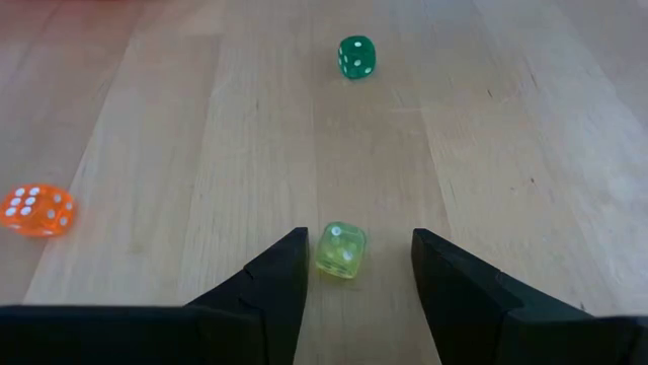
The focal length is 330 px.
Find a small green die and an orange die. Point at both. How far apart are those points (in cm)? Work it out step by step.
Small green die: at (356, 51), depth ≈ 15.0 cm
Orange die: at (36, 211), depth ≈ 10.7 cm
Gap in the image plane ≈ 13.1 cm
Depth gap = 15.0 - 10.7 = 4.3 cm
Distance = √(gap in the image plane² + depth gap²) = √(13.1² + 4.3²) = 13.8 cm
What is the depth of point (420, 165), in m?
0.133
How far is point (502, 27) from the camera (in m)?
0.180
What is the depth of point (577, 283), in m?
0.110
